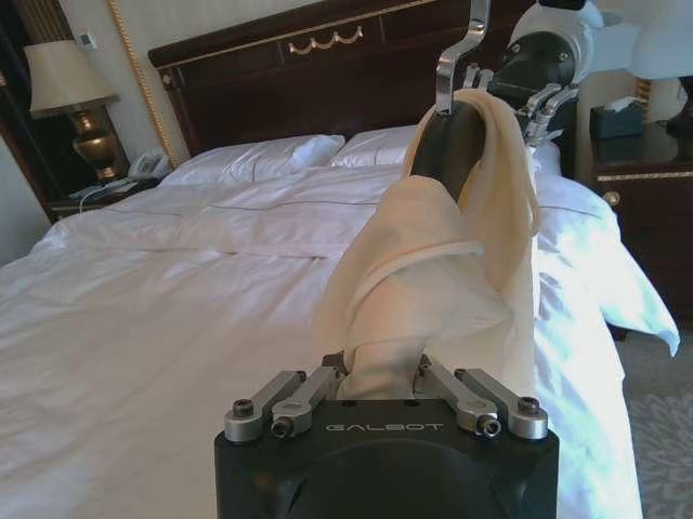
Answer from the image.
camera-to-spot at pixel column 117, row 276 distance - 4 feet
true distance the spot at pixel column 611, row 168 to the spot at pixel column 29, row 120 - 12 feet
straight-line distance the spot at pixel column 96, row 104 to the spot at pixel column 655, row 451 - 9 feet
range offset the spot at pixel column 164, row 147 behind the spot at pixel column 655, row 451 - 5 feet
